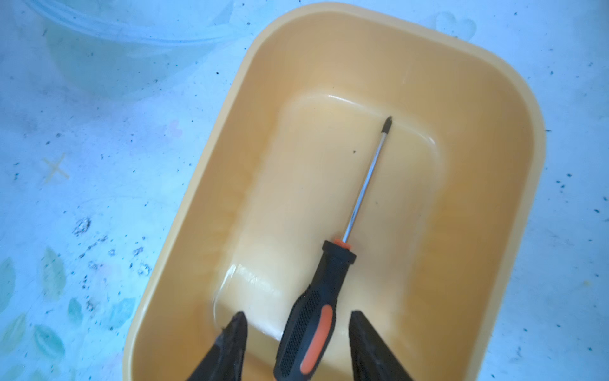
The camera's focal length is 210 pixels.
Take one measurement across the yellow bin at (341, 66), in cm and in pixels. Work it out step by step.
True size ≈ 16.4 cm
Edges: (193, 177), (508, 280)
Apparent size = √((508 - 193)² + (280 - 177)²) = 331 px
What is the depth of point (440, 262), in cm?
14.2
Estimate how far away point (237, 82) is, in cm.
11.7
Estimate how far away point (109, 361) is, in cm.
18.0
